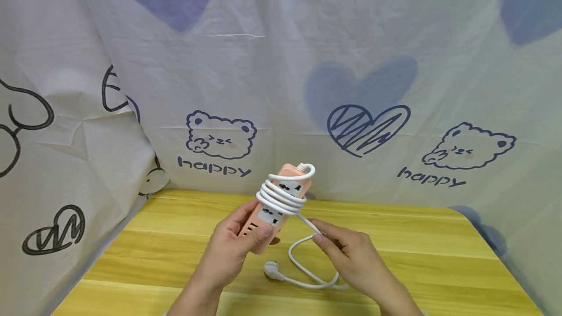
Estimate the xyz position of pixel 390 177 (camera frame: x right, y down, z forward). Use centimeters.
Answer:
(31.2, 6.0, 63.6)

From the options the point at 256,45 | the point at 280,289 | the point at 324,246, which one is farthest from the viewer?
the point at 280,289

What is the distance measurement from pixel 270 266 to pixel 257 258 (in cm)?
7.6

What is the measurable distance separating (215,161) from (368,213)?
492mm

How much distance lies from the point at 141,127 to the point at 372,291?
0.61 metres

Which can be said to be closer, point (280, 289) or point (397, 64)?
point (397, 64)

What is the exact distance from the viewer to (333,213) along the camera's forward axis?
2.233 feet

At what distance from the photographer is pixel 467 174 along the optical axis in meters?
0.62

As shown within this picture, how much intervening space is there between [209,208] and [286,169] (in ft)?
1.48

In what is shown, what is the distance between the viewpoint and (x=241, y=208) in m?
0.35

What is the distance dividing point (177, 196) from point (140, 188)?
0.11m

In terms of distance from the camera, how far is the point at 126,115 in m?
0.52

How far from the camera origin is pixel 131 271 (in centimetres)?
49.9

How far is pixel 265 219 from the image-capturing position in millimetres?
331

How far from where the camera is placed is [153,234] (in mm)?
599

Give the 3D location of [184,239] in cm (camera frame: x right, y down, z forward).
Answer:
(-26.0, 23.9, 58.5)

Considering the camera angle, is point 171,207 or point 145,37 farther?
point 171,207

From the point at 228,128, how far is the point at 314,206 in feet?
1.25

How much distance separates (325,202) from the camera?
72.0 centimetres

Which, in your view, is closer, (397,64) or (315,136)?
(397,64)

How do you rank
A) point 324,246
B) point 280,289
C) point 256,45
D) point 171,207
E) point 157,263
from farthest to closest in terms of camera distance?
point 171,207 > point 157,263 > point 280,289 > point 256,45 > point 324,246

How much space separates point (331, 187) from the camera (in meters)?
0.68

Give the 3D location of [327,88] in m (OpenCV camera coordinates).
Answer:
(0.092, -0.159, 0.452)
